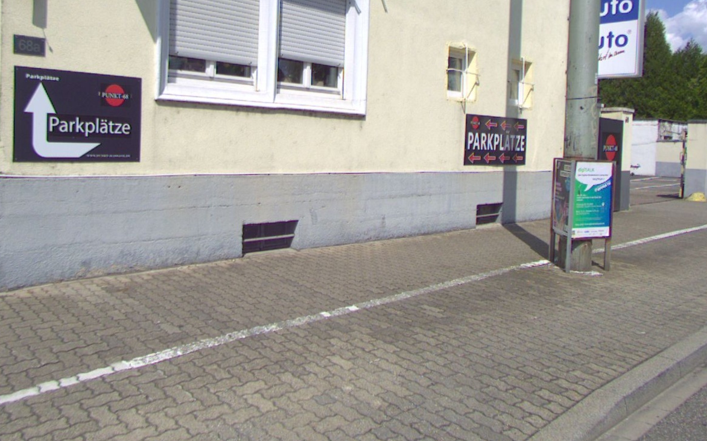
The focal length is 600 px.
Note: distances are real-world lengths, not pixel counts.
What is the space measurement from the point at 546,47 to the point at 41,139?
9371mm

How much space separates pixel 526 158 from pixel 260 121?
6.13m

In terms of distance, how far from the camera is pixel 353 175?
313 inches

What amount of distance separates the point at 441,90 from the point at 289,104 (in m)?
3.06

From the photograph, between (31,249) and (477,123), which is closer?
(31,249)

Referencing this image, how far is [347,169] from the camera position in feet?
25.9

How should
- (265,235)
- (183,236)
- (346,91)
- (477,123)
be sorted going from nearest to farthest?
1. (183,236)
2. (265,235)
3. (346,91)
4. (477,123)

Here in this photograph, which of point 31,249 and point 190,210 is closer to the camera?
point 31,249

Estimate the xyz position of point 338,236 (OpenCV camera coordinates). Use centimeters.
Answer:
(-21, 20, 781)

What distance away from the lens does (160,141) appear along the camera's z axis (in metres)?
5.88

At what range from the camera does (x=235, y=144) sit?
656 centimetres

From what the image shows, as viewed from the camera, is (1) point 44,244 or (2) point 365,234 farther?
(2) point 365,234

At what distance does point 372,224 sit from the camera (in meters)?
8.29

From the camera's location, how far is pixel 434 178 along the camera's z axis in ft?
30.2

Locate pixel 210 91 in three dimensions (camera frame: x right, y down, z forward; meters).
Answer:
(-1.56, -1.34, 6.29)

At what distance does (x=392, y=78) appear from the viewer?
8.37 metres

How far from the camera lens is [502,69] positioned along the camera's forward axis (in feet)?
34.2

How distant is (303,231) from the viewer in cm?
738

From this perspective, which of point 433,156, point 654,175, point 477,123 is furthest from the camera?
point 654,175

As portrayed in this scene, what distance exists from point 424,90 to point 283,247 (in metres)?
3.31

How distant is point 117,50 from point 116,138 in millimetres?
811

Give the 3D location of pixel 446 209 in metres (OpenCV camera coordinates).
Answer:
(1.41, -0.17, 9.50)

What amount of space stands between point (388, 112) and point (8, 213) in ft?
16.9
